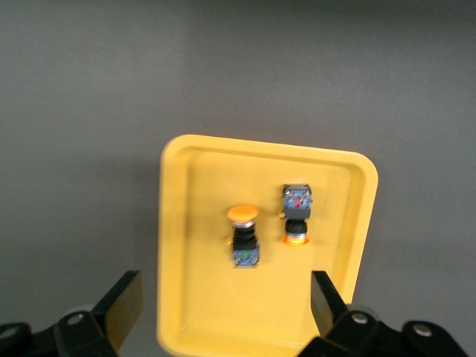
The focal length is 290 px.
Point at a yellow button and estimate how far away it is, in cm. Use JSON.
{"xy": [242, 213], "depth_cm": 37.2}
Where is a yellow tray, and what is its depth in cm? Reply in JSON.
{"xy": [222, 310], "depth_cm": 44.0}
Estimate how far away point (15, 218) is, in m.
0.436
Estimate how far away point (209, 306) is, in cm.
44.0
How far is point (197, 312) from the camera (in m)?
0.445
